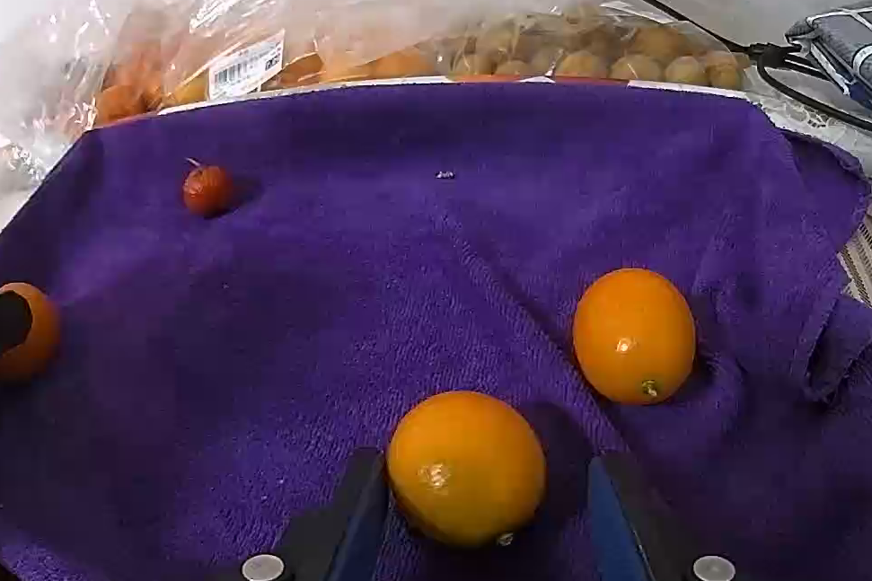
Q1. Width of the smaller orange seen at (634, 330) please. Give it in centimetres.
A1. 3.0 cm.

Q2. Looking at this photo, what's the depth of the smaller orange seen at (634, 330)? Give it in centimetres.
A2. 12.7 cm.

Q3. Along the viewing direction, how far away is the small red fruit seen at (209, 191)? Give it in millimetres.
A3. 209 mm.

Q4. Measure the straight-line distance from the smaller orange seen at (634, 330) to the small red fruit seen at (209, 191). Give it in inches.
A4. 7.2 in.

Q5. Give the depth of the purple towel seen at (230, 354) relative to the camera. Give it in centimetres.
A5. 16.5 cm.

